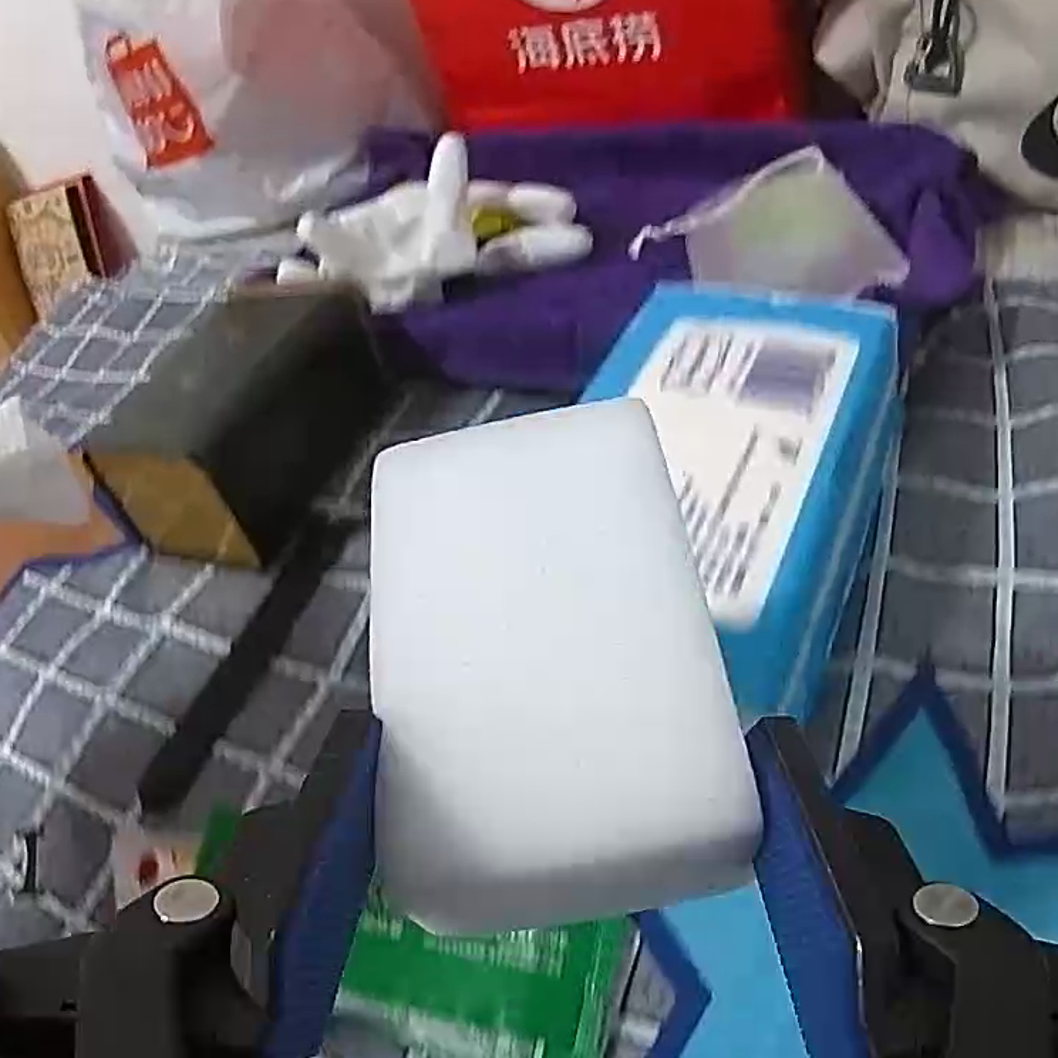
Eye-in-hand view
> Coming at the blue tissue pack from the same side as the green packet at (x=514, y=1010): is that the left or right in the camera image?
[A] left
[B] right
[A] left
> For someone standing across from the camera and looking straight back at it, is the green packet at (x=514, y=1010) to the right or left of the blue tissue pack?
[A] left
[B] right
[B] right
